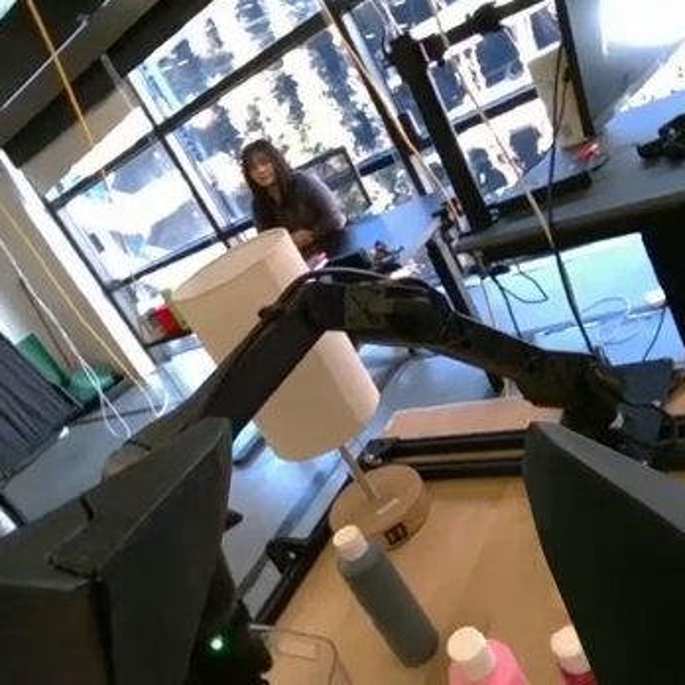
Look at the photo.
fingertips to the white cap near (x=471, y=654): right by 0.09 m / down by 0.30 m / forward by 0.24 m
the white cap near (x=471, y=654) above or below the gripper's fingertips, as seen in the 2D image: below
